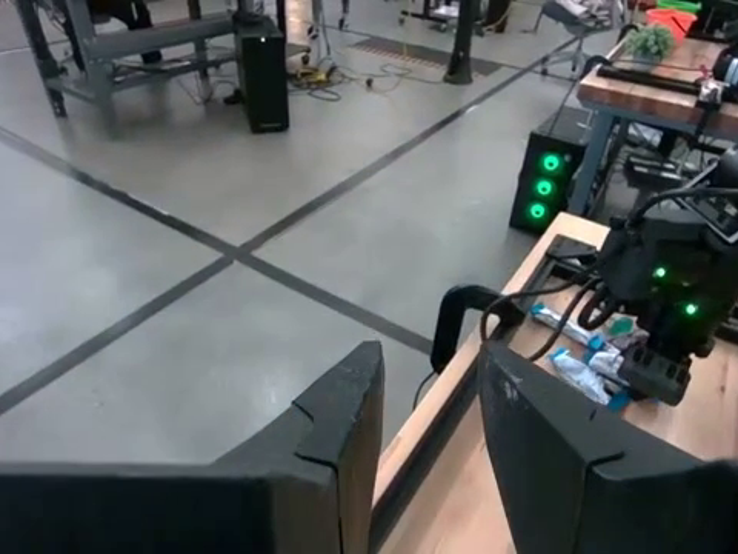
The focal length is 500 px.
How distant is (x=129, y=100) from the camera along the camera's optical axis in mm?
3611

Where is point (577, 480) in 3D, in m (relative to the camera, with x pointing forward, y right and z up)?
(0.061, 0.026, -0.026)

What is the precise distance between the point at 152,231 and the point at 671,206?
91.53 inches

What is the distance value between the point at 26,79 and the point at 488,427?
4883mm

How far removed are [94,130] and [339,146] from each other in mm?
1566

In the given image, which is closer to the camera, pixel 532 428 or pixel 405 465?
pixel 532 428

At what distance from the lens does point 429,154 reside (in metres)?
3.13

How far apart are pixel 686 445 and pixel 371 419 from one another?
0.53 meters

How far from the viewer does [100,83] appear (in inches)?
118.03

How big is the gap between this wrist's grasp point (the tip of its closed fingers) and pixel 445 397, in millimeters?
414

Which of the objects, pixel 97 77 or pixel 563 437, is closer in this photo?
pixel 563 437

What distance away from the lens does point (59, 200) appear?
2557mm

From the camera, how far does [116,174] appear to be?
2.79 metres

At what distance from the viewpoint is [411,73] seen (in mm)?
4452

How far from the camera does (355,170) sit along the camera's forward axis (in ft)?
9.66

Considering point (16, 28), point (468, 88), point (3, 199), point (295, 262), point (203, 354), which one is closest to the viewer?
point (203, 354)

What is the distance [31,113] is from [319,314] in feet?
9.26

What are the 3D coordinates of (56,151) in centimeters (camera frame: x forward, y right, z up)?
(298.8, -183.6, 73.6)

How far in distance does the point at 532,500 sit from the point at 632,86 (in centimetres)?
172.9

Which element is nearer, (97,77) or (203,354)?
(203,354)

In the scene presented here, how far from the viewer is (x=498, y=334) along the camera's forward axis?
58.3cm

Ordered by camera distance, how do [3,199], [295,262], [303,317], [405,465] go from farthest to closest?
[3,199], [295,262], [303,317], [405,465]

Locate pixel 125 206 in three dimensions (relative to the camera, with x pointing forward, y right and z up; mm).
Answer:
(2527, -1213, 348)

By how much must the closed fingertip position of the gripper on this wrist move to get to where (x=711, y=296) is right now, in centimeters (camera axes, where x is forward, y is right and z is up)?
(30.8, 28.3, 0.3)

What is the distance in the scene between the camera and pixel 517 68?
188.42 inches

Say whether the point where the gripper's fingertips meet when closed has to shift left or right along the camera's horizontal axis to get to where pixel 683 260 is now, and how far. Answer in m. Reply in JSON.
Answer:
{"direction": "right", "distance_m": 0.241}

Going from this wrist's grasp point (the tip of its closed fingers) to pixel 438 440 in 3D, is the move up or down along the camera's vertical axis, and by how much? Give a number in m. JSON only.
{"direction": "down", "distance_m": 0.137}
